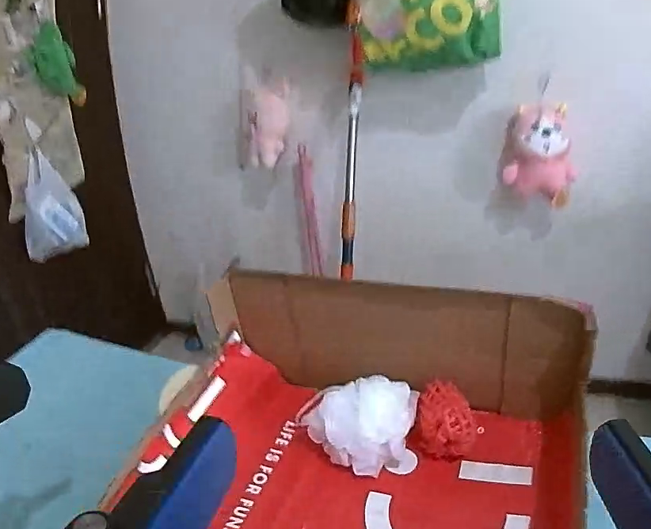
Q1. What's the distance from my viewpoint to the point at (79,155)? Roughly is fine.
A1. 149 cm

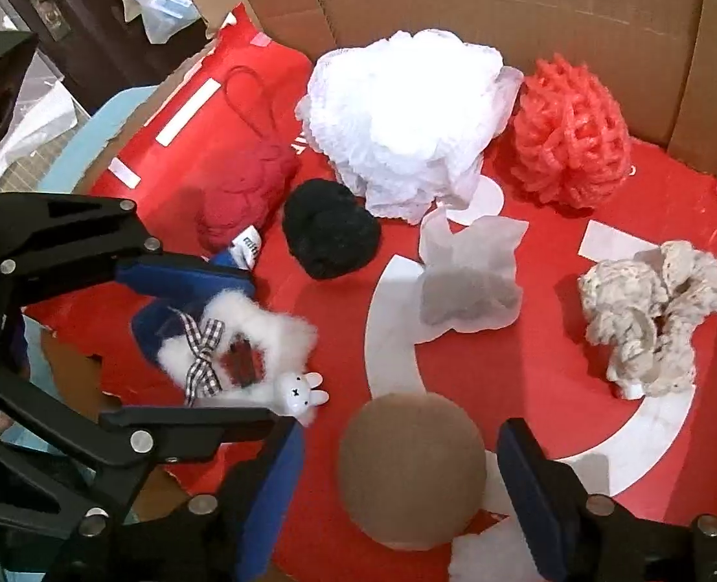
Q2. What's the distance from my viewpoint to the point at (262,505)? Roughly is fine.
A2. 8 cm

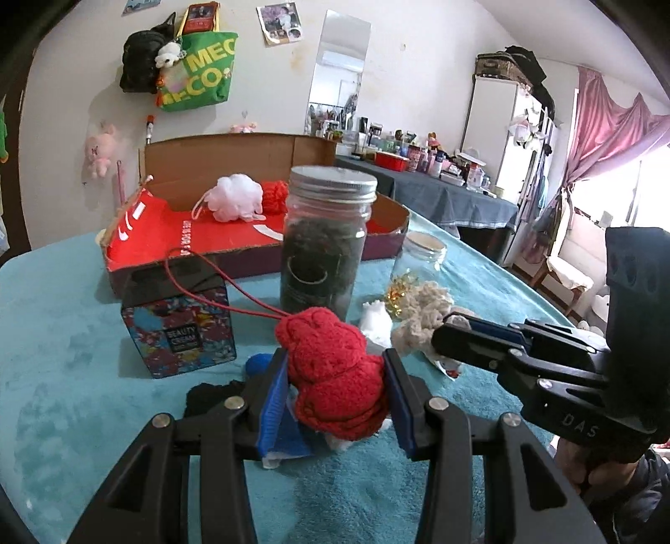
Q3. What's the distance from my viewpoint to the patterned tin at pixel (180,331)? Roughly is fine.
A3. 14 cm

